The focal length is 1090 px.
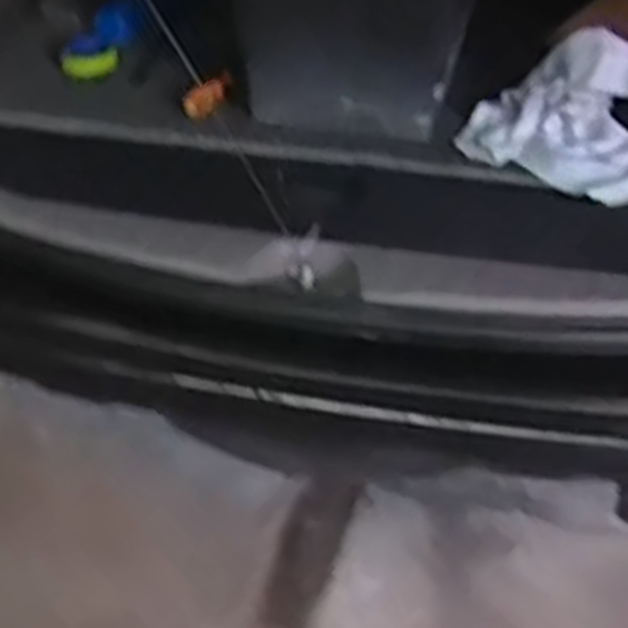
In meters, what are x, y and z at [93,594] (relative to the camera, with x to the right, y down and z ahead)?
(-0.357, 0.456, 1.729)

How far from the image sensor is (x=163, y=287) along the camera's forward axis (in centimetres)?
143.6

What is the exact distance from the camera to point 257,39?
1351 mm

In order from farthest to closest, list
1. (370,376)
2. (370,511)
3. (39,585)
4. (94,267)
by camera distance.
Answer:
(370,511) → (39,585) → (94,267) → (370,376)

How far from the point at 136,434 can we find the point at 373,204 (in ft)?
2.422

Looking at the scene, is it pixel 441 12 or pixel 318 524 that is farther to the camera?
pixel 318 524

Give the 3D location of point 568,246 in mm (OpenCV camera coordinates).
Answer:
(313, -84, 1392)

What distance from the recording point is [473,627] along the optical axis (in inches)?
70.24

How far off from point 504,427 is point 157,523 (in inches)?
28.33

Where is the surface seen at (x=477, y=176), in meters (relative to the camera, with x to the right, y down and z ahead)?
(0.198, -0.169, 1.367)

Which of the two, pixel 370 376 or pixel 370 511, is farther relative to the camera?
pixel 370 511

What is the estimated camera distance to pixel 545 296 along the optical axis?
1.361 meters

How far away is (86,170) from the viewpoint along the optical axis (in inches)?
55.73

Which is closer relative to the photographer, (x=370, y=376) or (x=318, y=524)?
(x=370, y=376)

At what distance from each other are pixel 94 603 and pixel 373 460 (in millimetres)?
577

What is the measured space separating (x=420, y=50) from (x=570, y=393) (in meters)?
0.455

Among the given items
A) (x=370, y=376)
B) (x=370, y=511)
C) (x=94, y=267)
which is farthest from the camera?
(x=370, y=511)

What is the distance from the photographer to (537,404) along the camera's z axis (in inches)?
51.69

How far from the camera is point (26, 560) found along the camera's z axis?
5.630ft

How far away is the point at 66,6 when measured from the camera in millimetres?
1741

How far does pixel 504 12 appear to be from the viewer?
1.437m

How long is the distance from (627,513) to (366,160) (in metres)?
0.610

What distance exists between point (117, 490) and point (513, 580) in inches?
26.16
